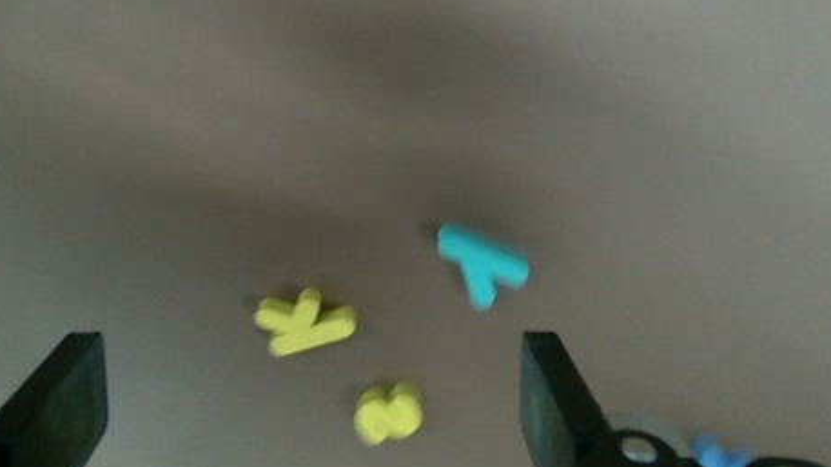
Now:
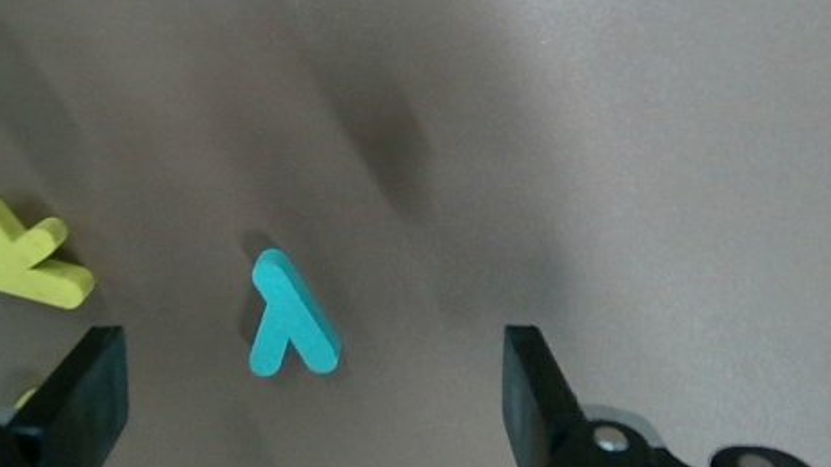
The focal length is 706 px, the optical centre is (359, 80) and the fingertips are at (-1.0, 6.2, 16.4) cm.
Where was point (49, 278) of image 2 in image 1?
[327, 325]
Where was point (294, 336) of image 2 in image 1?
[492, 269]
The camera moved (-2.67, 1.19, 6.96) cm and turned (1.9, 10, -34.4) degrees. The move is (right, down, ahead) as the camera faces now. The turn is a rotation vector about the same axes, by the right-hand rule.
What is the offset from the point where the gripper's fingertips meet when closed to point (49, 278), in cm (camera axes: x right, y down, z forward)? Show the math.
Match in image 1: (327, 325)
Lens distortion: small, but the point shifts too little to triangulate reliably
Depth by eye: about 18.4 cm
Right of the camera = (x - centre x) * depth / focal length = (49 - 359) * 18.4 / 706 = -8.1 cm
Down from the camera = (y - centre y) * depth / focal length = (278 - 80) * 18.4 / 706 = 5.2 cm
Offset = (right, down, depth) - fingertips = (-8.1, 5.2, 18.4) - (-1.0, 6.2, 16.4) = (-7.1, -1.0, 2.0) cm
Between the fingers? no
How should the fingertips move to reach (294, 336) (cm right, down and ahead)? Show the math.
Match in image 1: (492, 269)
Lens distortion: small
Without the rotation = (492, 269) rotated by (-1.9, -10, 34.4) degrees = (238, 299)
Parallax in x = 238 - 294 = -56 px
Pixels from centre = 238 - 359 = -121 px
Depth = (focal length * move right - pixels from centre * move ahead) / parallax = (706 * (-2.67) - (-121) * 6.96) / (-56) = (-1885.02 - (-842.16)) / (-56) = -1042.86 / (-56) = 18.6 cm
Right of the camera = (x - centre x) * depth / focal length = (294 - 359) * 18.6 / 706 = -1.7 cm
Down from the camera = (y - centre y) * depth / focal length = (336 - 80) * 18.6 / 706 = 6.7 cm
Offset = (right, down, depth) - fingertips = (-1.7, 6.7, 18.6) - (-1.0, 6.2, 16.4) = (-0.7, 0.5, 2.2) cm
Between the fingers? no
